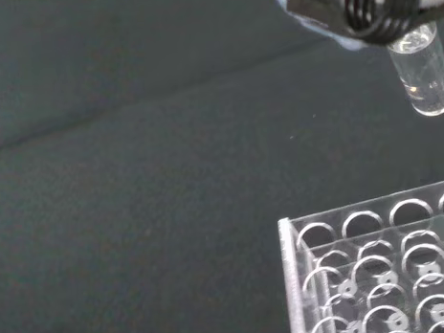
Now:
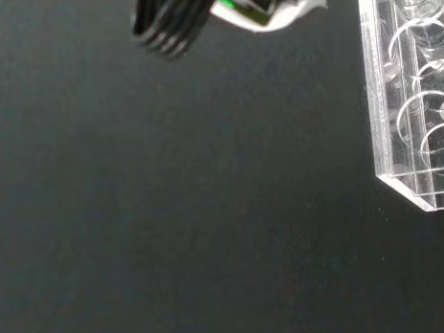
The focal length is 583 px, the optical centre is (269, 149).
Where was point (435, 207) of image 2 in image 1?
out of view
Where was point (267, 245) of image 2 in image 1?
out of view
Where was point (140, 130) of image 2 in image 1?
out of view
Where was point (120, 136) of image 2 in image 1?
out of view
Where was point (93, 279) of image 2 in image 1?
out of view
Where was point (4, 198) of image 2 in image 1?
out of view
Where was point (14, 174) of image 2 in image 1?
out of view
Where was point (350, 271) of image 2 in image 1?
out of view
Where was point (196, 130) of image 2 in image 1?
out of view
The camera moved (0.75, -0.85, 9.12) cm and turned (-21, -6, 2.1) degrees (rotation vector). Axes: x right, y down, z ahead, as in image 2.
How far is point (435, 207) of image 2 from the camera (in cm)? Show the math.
Same point in image 1: out of view, so can't triangulate
Depth ~ 23.8 cm
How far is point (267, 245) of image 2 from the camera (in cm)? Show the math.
Same point in image 1: out of view, so can't triangulate
Depth ~ 27.0 cm
